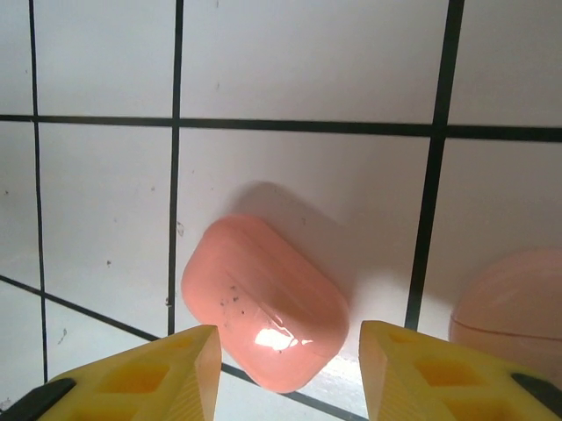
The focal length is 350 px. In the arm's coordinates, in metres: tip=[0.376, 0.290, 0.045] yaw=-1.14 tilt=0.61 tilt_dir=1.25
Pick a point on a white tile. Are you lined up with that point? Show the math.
White tile: at (264, 59)
Spot straight below the gripper: (307, 325)
Offset right in the picture ≈ -0.020 m
Offset up in the picture ≈ 0.087 m
Picture right, in the arm's axes = (cos(yaw), sin(yaw)) = (cos(-1.14), sin(-1.14)) = (0.418, -0.909)
Picture up, in the arm's axes = (-sin(yaw), cos(yaw)) = (0.909, 0.418)
Move = offset right · picture right + offset up · picture up = -0.020 · (0.418, -0.909) + 0.087 · (0.909, 0.418) = (0.071, 0.055) m
Target = tip + move = (0.376, 0.290) + (0.071, 0.055) = (0.447, 0.345) m
Length of the move = √(0.071² + 0.055²) = 0.090 m
Lined up (within 0.02 m)? 0.090 ≥ 0.02, so no
